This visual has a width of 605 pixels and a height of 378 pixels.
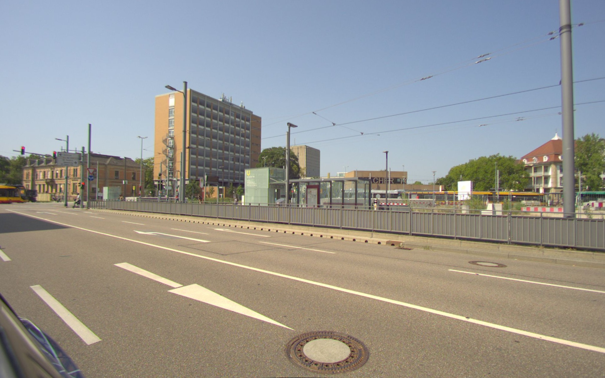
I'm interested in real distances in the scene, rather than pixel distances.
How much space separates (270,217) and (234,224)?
2382mm

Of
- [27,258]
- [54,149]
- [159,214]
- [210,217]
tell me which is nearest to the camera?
[27,258]

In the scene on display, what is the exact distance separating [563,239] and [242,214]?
1308cm

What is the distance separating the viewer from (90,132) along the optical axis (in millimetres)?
34657

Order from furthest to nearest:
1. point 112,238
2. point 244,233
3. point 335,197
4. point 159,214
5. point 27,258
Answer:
1. point 335,197
2. point 159,214
3. point 244,233
4. point 112,238
5. point 27,258

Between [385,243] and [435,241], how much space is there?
1546 mm

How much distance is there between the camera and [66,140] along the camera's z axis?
4119 centimetres

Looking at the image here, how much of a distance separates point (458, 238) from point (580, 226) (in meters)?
2.89

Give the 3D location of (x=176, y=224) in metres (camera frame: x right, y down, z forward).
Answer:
(-6.85, 1.99, 17.77)

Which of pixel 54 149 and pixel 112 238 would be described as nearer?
pixel 112 238

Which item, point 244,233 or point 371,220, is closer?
point 371,220

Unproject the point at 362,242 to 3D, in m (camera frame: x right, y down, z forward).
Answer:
(2.29, 1.89, 11.16)

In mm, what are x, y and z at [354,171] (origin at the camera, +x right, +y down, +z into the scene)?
(13027, -3763, 72700)

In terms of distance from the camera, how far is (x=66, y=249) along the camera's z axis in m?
8.44

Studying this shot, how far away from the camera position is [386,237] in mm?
11156

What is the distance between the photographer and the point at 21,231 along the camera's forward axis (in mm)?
12776

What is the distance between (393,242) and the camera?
10541mm

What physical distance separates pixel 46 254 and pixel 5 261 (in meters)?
0.87

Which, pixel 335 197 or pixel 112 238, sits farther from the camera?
pixel 335 197

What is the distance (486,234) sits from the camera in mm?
9290

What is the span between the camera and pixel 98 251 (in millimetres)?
8095

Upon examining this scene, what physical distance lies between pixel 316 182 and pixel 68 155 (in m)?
29.1

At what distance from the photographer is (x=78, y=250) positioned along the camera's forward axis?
329 inches
